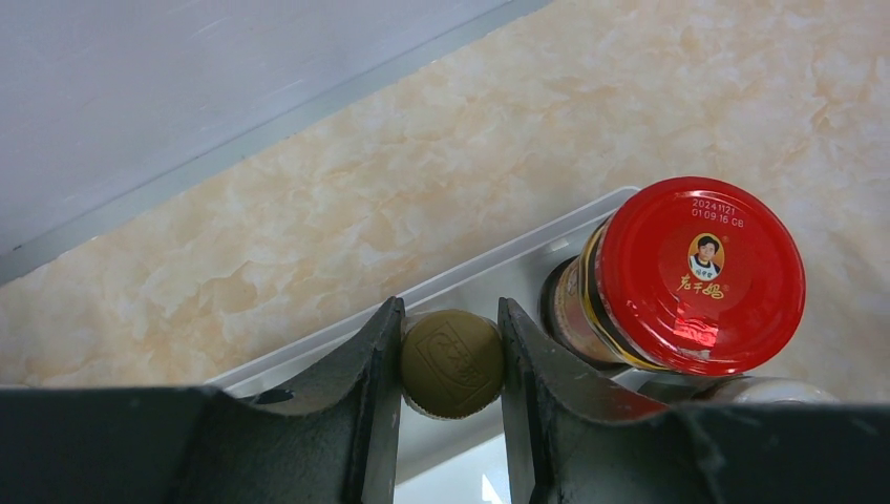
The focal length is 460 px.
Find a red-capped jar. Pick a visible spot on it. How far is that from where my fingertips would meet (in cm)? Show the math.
Where the fingertips would meet: pixel (452, 311), depth ≈ 14.9 cm
Red-capped jar: pixel (675, 298), depth ≈ 14.1 cm
Ahead = object depth - fingertip depth = 14.1 - 14.9 = -0.8 cm
Right of the fingertips ≈ 7.0 cm
Down from the fingertips ≈ -0.5 cm
Distance = sqrt(ahead^2 + right^2 + down^2) = sqrt((-0.8)^2 + 7.0^2 + (-0.5)^2) = 7.1 cm
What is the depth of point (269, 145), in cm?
31.0
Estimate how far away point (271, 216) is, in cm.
29.8
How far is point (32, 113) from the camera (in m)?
0.23
